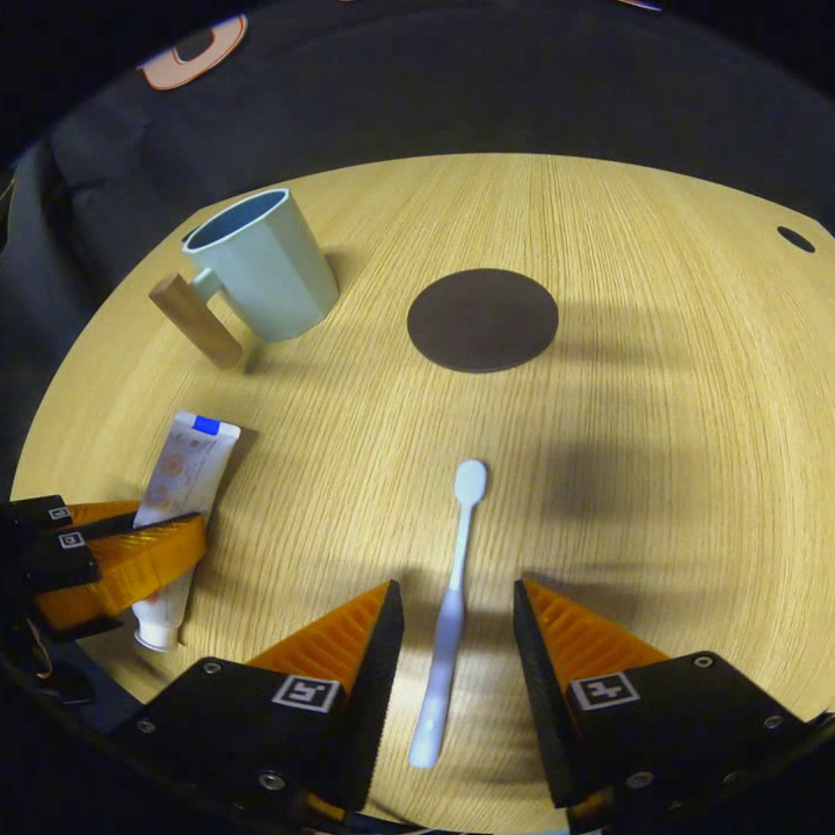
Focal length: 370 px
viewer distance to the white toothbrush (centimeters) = 13.3
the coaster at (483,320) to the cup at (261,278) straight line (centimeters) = 12.9
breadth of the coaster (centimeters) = 8.5
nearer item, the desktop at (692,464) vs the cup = desktop
